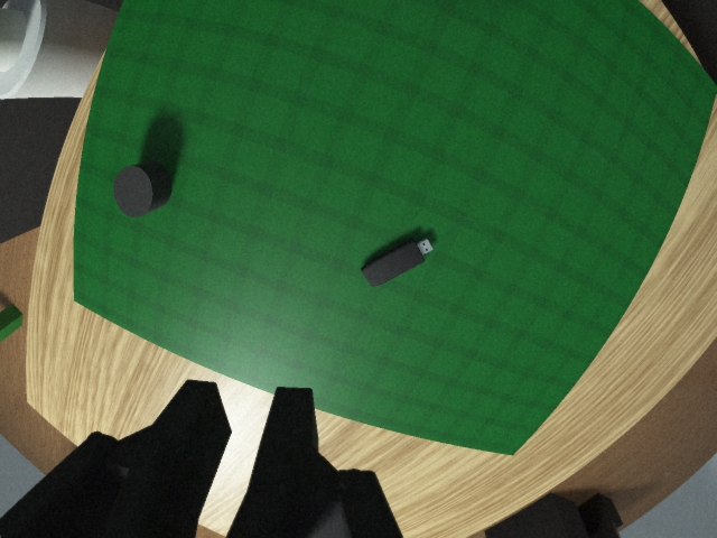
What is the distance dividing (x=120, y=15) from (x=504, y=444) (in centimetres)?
43.0

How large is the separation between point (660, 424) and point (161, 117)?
2.85 meters

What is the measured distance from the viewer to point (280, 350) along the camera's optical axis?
0.725 feet

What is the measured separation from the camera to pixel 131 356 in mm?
234

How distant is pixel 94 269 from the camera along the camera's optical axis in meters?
0.20

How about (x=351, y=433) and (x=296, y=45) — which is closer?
(x=296, y=45)

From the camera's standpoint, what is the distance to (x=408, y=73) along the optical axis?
157 millimetres

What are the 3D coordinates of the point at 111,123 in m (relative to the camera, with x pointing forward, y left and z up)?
(0.166, 0.155, 0.091)

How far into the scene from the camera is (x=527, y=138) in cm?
16.6

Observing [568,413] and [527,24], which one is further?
[568,413]

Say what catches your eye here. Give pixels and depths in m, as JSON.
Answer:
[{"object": "cap", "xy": [142, 188], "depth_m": 0.160}, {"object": "plug", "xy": [396, 261], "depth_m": 0.189}]

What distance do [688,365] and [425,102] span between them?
35.9cm

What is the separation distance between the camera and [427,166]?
0.574 feet

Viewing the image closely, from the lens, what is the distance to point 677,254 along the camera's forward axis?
188 millimetres

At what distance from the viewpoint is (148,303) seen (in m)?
0.21

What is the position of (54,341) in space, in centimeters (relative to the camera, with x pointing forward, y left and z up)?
(23.6, 29.0, -6.9)

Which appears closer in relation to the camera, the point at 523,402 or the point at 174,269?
the point at 174,269

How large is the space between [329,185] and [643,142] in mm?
203
